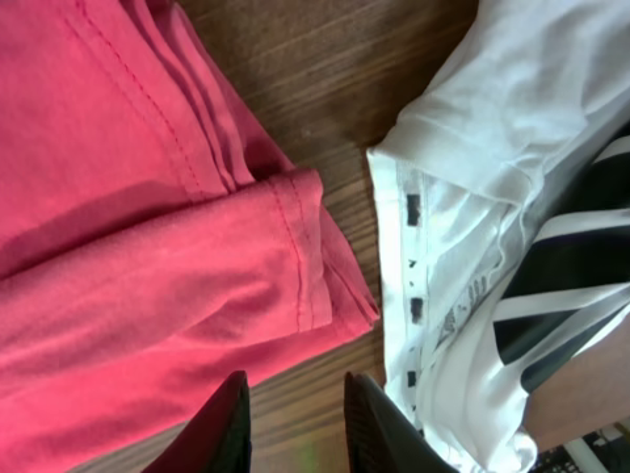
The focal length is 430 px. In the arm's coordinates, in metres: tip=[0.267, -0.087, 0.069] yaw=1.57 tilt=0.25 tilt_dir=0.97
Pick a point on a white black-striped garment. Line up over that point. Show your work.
White black-striped garment: at (574, 197)
Where the gripper would land: (265, 223)
Gap right in the image ≈ 0.125 m
Gap up in the image ≈ 0.000 m
Image right, in the arm's axes = (cos(yaw), sin(yaw)) = (cos(1.57), sin(1.57)) = (0.001, 1.000)
Image up, in the arm's axes = (-sin(yaw), cos(yaw)) = (-1.000, 0.001)
Move = gap right × image right + gap up × image up = 0.125 × (0.001, 1.000) + 0.000 × (-1.000, 0.001) = (0.000, 0.125) m
Target = tip + move = (0.267, -0.087) + (0.000, 0.125) = (0.267, 0.038) m
Length of the move = √(0.000² + 0.125²) = 0.125 m
Lined up to begin with (within 0.02 m)? 0.125 ≥ 0.02, so no
